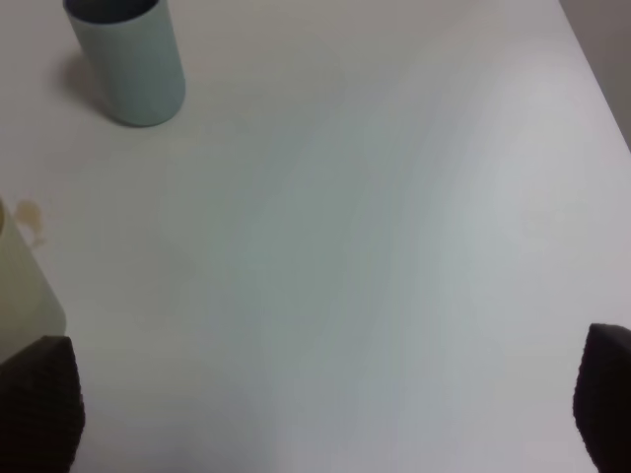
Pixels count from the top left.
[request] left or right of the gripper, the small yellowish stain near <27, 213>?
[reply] left
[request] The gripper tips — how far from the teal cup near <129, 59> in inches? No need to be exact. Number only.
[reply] 14
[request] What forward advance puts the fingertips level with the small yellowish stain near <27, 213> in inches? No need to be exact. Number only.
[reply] 12
